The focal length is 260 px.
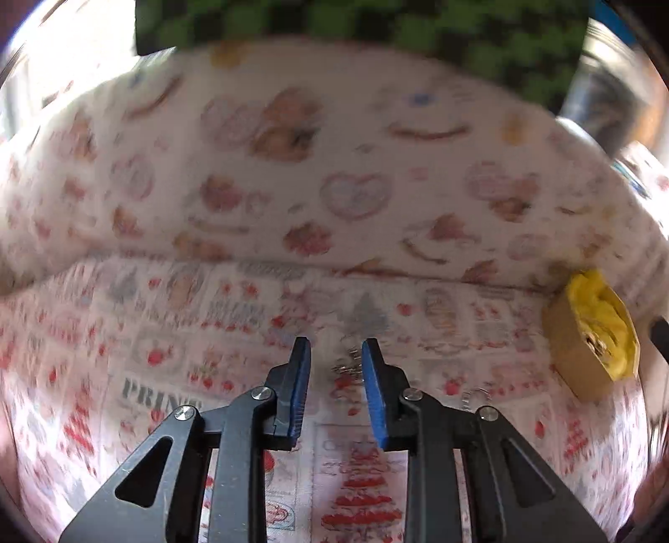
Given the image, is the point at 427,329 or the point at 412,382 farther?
the point at 427,329

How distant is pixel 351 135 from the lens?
0.100m

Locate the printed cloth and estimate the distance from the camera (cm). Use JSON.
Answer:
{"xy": [167, 368], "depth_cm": 11.5}

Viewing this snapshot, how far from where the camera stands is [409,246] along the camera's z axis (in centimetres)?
15.7

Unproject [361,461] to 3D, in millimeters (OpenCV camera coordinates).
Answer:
(14, 90, 103)

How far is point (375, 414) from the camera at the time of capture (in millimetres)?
74

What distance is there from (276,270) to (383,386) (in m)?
0.111

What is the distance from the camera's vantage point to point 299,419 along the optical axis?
0.075m

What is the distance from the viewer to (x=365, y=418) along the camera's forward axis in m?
0.117

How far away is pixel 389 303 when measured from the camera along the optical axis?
16.3 centimetres

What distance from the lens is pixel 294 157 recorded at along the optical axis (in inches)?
4.29

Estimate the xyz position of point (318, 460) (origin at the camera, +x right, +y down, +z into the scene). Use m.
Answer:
(-0.007, 0.087, 0.101)

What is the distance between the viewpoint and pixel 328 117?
0.093 metres

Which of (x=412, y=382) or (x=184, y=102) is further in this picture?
(x=412, y=382)

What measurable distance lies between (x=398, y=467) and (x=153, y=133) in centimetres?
20.8

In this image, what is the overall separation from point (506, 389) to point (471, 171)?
5.41 inches

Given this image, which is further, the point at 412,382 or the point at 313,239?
the point at 313,239

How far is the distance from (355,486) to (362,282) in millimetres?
125
